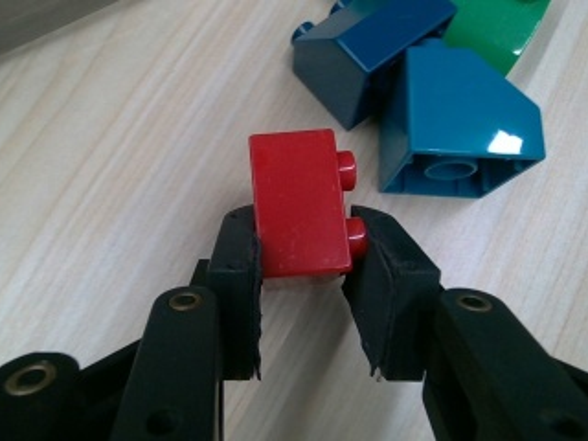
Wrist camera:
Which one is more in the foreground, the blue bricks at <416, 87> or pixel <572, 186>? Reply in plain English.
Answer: Comparing the blue bricks at <416, 87> with pixel <572, 186>, the nearer to the camera is the blue bricks at <416, 87>.
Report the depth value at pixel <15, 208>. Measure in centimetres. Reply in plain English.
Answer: The distance from the camera to pixel <15, 208> is 12.2 cm.
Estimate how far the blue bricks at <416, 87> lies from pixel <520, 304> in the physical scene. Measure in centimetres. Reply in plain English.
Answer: The actual distance between pixel <520, 304> and the blue bricks at <416, 87> is close to 7.0 cm.
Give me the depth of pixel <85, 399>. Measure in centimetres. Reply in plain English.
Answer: The distance from the camera to pixel <85, 399> is 6.1 cm.
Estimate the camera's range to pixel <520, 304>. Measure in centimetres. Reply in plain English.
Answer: From the lens, pixel <520, 304> is about 11.9 cm away.
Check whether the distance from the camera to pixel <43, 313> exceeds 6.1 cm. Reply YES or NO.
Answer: YES.
